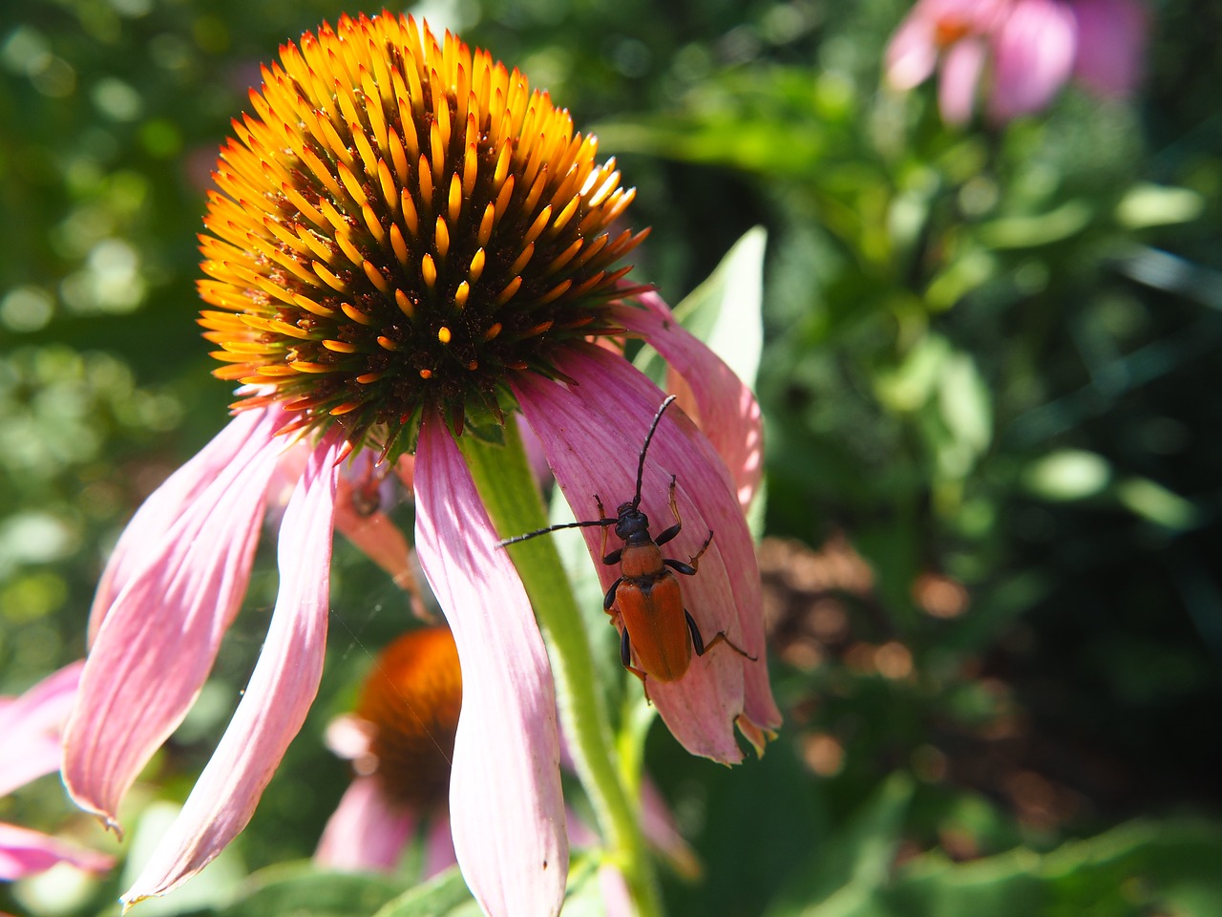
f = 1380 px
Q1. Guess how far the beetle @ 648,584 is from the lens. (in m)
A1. Depth: 0.126 meters.

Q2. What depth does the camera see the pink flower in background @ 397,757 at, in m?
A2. 0.226 meters from the camera.

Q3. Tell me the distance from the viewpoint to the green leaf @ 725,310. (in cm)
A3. About 16.2 centimeters from the camera.

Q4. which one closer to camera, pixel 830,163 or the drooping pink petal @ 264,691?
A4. The drooping pink petal @ 264,691 is nearer the lens.

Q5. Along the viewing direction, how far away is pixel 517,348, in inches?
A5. Somewhere near 5.5 inches.

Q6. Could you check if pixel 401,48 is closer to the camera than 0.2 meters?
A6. yep

